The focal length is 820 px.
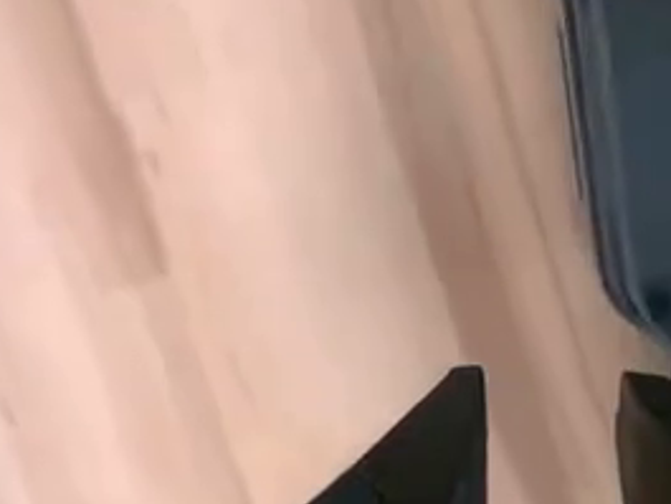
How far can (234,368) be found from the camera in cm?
37.5

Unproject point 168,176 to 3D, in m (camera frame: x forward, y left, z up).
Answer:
(0.371, 0.069, 0.033)

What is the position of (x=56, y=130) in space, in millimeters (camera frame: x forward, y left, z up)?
(376, 115, 52)

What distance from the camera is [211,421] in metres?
0.378

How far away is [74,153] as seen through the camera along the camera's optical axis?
14.80 inches

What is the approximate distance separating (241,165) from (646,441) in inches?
11.67

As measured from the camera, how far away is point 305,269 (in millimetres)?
368

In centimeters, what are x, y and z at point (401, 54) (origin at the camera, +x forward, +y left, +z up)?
(35.5, -2.9, 8.5)

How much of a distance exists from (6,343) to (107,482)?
0.075 meters

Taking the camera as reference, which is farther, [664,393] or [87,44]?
[87,44]

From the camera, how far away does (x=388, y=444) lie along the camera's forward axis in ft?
0.269

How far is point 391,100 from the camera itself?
35.7 cm

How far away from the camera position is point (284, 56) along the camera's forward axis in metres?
0.362

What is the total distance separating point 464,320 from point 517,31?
0.421 ft

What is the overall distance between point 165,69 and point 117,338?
11.8 centimetres

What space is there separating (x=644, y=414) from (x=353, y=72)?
290mm

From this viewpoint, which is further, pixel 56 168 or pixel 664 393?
pixel 56 168

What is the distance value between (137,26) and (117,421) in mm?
171

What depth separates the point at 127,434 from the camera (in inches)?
15.07

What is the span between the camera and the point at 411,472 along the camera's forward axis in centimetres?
7.4
